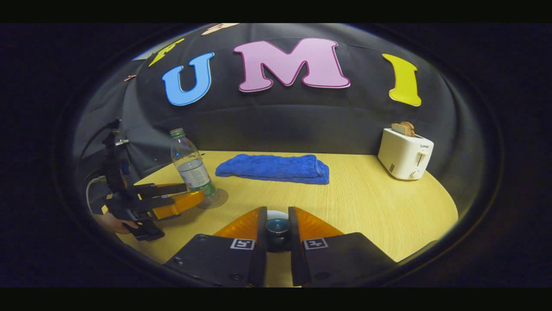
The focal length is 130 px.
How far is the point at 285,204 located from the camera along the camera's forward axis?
0.28m

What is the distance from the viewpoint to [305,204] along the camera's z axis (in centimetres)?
27.1

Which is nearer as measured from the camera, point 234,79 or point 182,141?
point 182,141

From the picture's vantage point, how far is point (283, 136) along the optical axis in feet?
1.62

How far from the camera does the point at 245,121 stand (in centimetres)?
48.2

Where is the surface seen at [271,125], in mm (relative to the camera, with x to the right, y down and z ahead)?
(-20, -171, 474)

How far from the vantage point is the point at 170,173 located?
1.516 ft

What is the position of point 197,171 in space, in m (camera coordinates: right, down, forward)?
(-0.169, 0.014, 0.240)

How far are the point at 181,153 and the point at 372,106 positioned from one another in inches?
22.91

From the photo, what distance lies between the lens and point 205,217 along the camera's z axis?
241 mm

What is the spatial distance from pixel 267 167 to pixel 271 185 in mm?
78

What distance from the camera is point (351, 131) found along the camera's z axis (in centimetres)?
40.6

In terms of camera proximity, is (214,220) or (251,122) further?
(251,122)

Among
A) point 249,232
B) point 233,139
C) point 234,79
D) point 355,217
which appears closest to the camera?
point 249,232

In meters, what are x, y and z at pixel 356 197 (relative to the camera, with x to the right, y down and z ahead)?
(0.199, 0.087, 0.266)

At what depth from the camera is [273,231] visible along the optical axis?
3.94 inches

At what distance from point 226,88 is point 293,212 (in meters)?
0.52

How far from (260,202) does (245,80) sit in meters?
0.45

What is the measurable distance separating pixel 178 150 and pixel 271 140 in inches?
14.65

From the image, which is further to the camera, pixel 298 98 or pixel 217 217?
pixel 298 98

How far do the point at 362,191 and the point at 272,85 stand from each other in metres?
0.46

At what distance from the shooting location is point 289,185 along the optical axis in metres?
0.35

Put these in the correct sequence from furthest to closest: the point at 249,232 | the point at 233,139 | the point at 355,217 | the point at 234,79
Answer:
the point at 233,139 > the point at 234,79 > the point at 355,217 > the point at 249,232
